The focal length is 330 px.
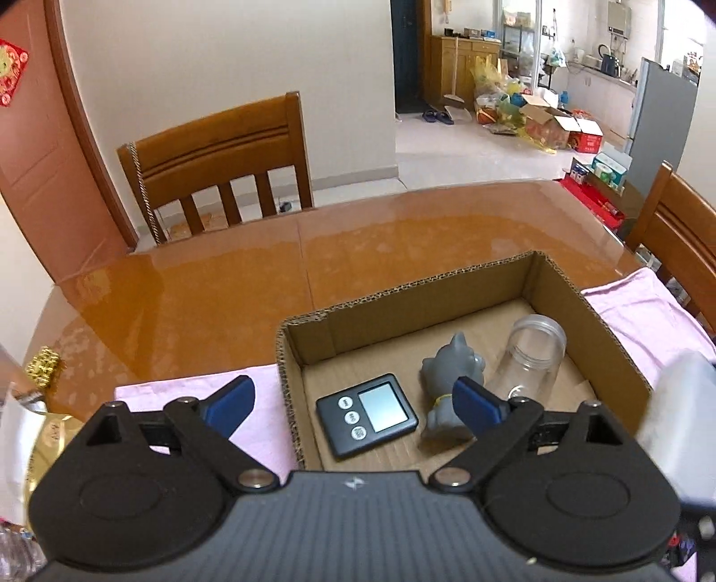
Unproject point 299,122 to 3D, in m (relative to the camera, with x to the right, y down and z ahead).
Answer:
(-0.110, -0.356, 0.592)

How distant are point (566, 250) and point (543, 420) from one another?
40.9 centimetres

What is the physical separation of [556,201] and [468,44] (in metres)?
3.405

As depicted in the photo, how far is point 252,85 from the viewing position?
145.9cm

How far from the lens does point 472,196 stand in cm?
48.8

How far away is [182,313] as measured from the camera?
0.360 m

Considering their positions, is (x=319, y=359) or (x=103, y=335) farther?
(x=103, y=335)

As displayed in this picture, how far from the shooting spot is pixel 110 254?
1.605 m

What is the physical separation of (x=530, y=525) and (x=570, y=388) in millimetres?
264

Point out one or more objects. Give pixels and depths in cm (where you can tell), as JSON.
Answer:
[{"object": "clear plastic jar", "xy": [533, 354]}, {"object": "open cardboard box", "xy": [555, 287], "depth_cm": 27.1}, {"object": "black digital timer", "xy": [367, 414], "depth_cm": 24.6}, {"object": "pink cloth", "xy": [645, 309]}, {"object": "glossy wooden table", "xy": [224, 287], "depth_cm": 38.5}, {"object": "frosted white plastic container", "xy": [676, 403]}]

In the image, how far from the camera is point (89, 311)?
0.375 m

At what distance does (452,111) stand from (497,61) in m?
0.894

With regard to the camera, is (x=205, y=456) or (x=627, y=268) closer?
(x=205, y=456)

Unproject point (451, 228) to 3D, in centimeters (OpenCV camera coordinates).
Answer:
(13.3, -10.0, 43.6)

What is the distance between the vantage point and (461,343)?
232 millimetres

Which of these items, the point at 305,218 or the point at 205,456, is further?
the point at 305,218

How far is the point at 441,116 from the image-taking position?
2924mm

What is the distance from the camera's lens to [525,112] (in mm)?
2421
